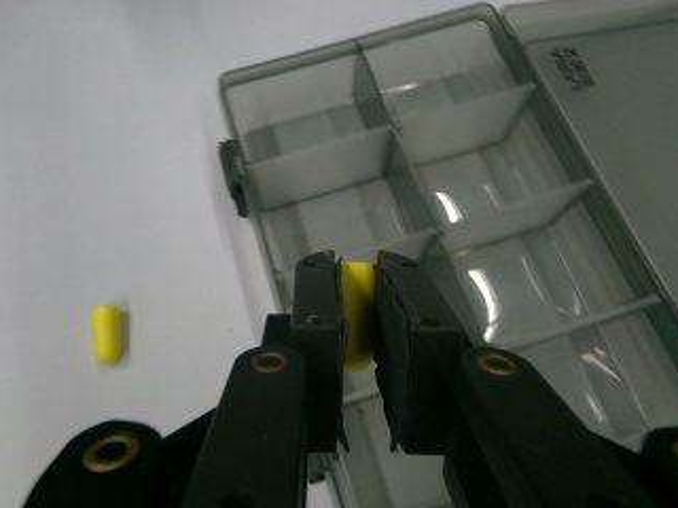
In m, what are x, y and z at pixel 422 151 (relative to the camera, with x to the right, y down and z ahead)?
(0.039, -0.048, 0.218)

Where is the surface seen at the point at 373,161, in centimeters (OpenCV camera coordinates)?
(1.6, -4.2, 21.2)

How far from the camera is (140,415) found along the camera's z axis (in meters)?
0.192

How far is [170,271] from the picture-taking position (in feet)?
0.701

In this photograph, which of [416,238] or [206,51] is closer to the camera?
[416,238]

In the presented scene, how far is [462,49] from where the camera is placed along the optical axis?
0.759 ft

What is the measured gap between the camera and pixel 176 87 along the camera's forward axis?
0.249 m

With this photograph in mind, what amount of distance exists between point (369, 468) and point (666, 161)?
0.198 metres

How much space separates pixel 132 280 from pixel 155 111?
96mm

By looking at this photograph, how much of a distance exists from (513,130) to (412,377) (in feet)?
0.612

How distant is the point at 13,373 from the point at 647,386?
273 millimetres

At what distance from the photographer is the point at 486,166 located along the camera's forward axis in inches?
9.06

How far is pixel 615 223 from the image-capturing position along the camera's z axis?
0.596 ft

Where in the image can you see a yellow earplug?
(357,316)

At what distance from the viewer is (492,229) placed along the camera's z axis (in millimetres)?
199

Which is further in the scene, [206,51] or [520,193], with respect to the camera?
[206,51]

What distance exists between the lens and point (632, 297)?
20.8 centimetres

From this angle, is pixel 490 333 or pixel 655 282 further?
pixel 490 333
